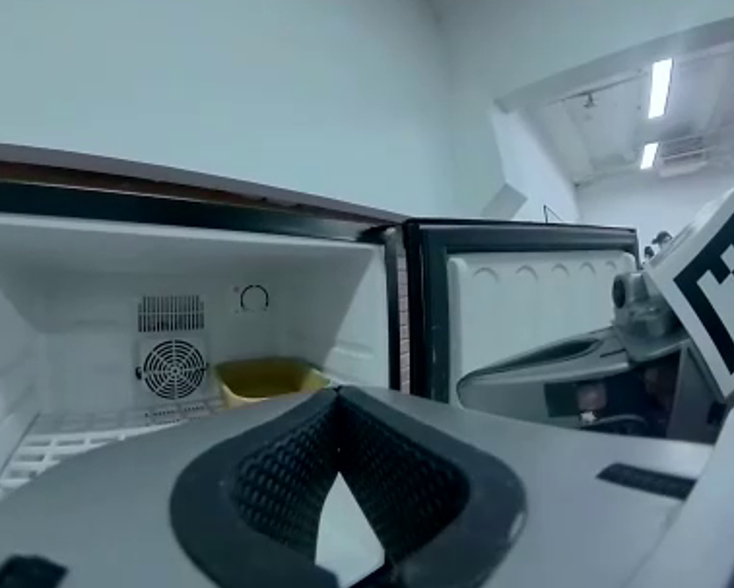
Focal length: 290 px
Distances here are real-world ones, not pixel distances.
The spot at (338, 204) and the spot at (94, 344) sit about 29.2 inches from each other.
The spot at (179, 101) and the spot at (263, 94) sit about 9.5 inches from each other.
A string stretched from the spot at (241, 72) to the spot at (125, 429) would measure 32.9 inches.
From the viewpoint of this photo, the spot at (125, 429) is 10.1 inches away.
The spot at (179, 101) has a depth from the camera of 19.9 inches.
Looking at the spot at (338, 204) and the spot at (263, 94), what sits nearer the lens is the spot at (263, 94).
